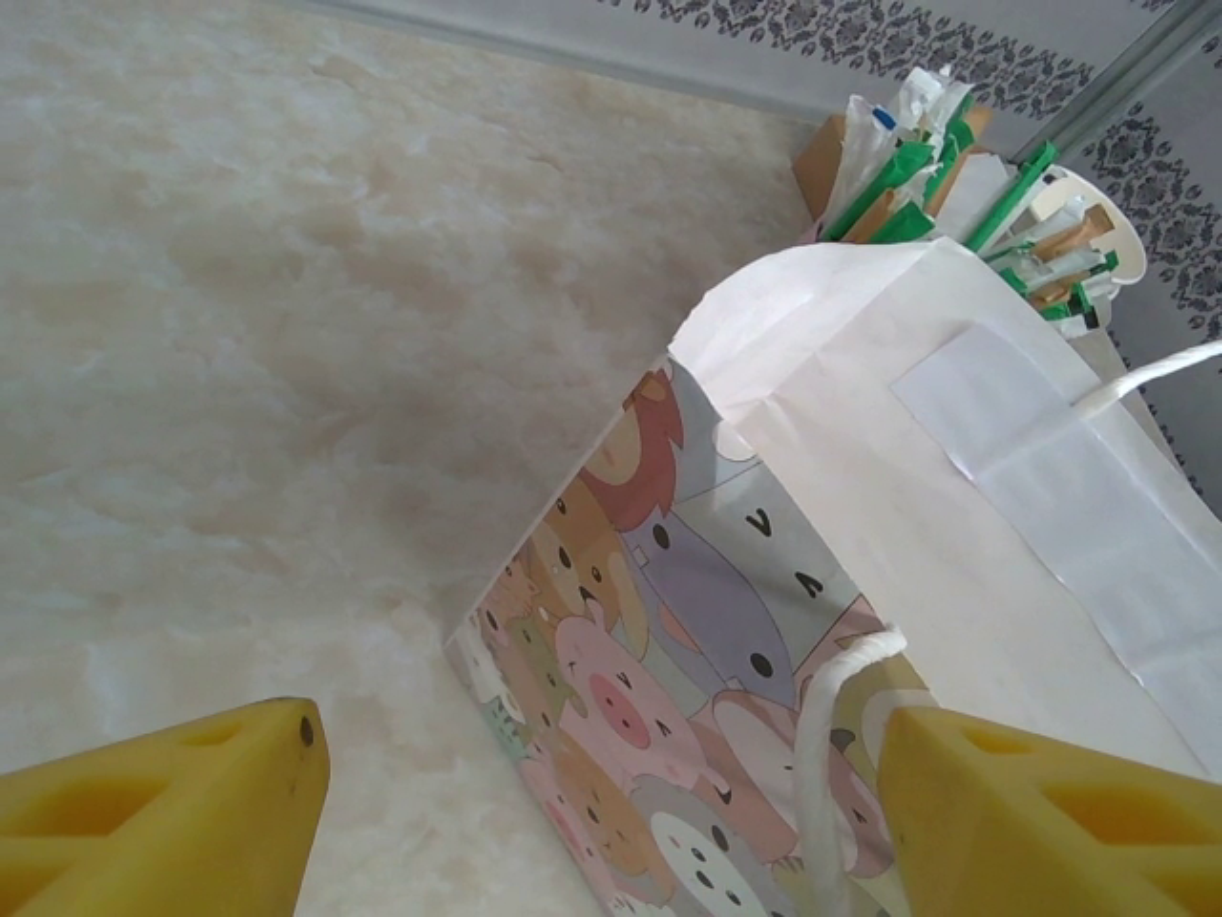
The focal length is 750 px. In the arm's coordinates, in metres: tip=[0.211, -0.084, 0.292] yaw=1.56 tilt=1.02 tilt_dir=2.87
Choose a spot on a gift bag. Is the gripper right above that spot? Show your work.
Gift bag: at (766, 497)
Spot straight below the gripper: (348, 841)
Offset right in the picture ≈ 0.041 m
Offset up in the picture ≈ 0.050 m
Picture right, in the arm's axes = (cos(yaw), sin(yaw)) = (cos(1.56), sin(1.56)) = (0.011, 1.000)
Picture up, in the arm's axes = (-sin(yaw), cos(yaw)) = (-1.000, 0.011)
Move = offset right * picture right + offset up * picture up = 0.041 * (0.011, 1.000) + 0.050 * (-1.000, 0.011) = (-0.050, 0.042) m
Goal = tip + move = (0.211, -0.084) + (-0.050, 0.042) = (0.161, -0.042) m
Distance to move = sqrt((-0.050)^2 + 0.042^2) = 0.065 m
Lined up (within 0.02 m)? 0.065 >= 0.02, so no
